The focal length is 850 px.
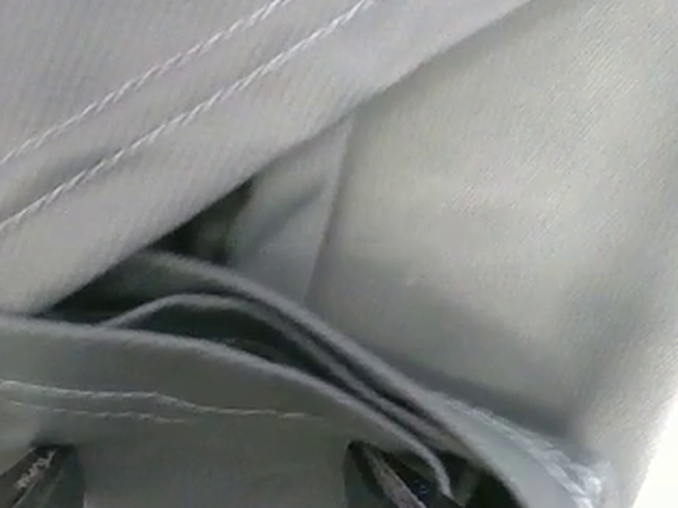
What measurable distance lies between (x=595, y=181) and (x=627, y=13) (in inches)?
0.97

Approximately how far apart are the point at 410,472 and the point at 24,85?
3.11 inches

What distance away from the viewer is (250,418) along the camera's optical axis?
0.137 metres

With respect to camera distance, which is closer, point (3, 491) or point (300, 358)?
point (3, 491)

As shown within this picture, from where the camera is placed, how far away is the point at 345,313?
137mm

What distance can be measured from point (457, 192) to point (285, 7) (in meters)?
0.040

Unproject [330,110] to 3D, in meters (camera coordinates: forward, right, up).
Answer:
(0.124, -0.002, 0.020)

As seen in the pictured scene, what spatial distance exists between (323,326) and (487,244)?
3.0cm

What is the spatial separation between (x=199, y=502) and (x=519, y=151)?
80 millimetres

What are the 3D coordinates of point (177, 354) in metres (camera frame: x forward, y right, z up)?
(0.127, -0.025, -0.015)

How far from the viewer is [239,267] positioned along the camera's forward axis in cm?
13.2

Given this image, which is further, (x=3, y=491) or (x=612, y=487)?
(x=612, y=487)

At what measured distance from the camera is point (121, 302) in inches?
5.20

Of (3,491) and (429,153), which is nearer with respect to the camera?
(3,491)

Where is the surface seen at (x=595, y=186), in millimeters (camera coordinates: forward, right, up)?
(142, 40, 10)

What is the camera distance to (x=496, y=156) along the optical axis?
13.9 cm

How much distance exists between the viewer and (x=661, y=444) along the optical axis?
0.151 m

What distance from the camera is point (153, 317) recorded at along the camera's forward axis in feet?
0.427

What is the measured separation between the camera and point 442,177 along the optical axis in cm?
13.8

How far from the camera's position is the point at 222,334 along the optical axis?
0.443ft
